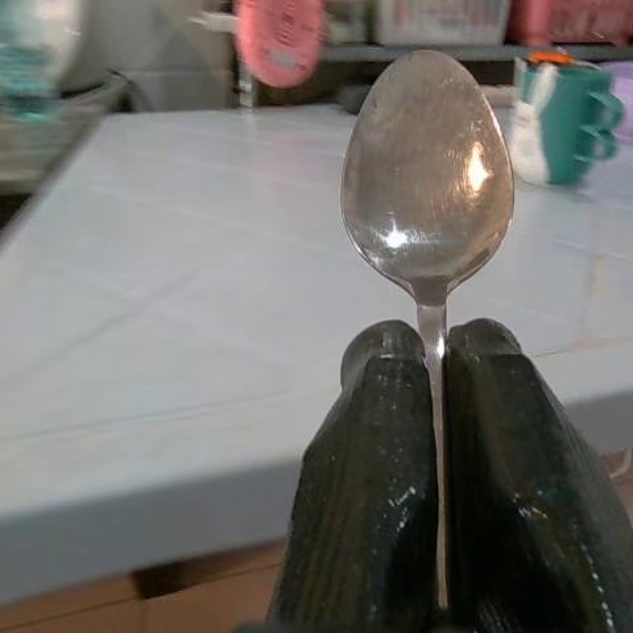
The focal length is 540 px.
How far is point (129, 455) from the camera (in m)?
0.18
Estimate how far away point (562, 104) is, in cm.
42.2
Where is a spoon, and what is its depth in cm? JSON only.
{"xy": [426, 190], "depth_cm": 11.7}
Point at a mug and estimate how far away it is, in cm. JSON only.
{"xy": [567, 115], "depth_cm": 42.5}
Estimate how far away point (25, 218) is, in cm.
39.3
